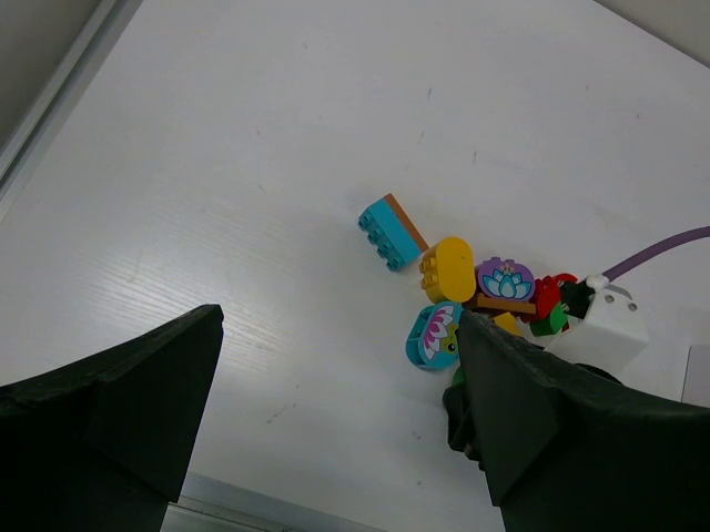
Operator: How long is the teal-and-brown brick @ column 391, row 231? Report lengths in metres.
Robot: About 0.062 metres.
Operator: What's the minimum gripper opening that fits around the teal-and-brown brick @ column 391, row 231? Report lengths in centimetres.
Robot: About 3.9 centimetres.
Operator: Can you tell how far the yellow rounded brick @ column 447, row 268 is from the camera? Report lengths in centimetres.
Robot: About 40.1 centimetres.
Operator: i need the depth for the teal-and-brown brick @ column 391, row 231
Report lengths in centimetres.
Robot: About 39.4 centimetres.
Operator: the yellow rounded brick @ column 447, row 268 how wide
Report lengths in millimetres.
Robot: About 50 millimetres.
